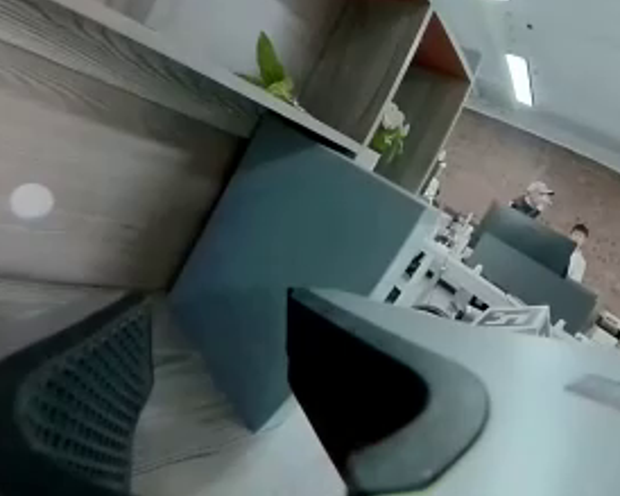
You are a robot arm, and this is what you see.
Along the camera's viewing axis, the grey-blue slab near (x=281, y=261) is 40.7 cm out.
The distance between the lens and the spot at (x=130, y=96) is 30.0 cm.
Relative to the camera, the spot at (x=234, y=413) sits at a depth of 42.4 cm.
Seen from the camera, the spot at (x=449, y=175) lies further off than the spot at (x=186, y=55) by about 504.0 cm.
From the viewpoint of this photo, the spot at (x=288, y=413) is 44.6 cm away.
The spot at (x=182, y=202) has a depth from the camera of 44.8 cm.
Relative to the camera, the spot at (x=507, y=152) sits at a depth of 481.3 cm.
